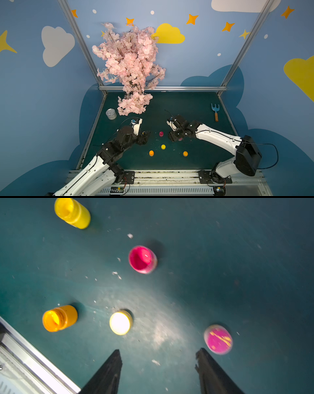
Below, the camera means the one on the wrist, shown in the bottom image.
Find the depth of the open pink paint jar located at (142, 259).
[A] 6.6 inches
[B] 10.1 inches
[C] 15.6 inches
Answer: A
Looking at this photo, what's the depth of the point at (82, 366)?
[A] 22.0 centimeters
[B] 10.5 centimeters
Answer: A
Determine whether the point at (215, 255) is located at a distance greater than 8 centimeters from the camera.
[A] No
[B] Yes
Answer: B
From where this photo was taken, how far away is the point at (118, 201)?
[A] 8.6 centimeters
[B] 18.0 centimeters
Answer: B
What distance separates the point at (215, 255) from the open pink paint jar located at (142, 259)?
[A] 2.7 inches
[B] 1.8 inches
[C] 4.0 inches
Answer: C
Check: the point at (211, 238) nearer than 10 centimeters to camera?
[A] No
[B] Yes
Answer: A
